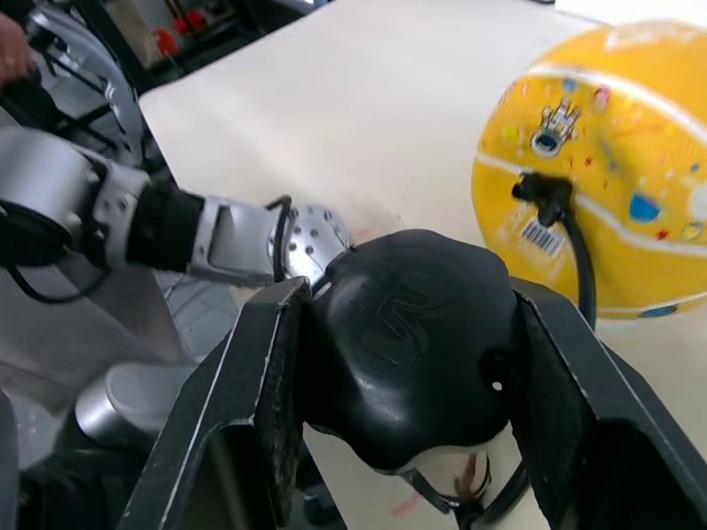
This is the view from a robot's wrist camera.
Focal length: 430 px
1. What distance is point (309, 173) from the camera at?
47.2 centimetres
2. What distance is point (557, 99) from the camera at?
22.0 centimetres
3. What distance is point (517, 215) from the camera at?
26.3 centimetres
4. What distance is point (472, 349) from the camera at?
7.3 centimetres
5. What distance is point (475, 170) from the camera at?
28.3 centimetres
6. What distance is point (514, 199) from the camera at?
26.1 centimetres
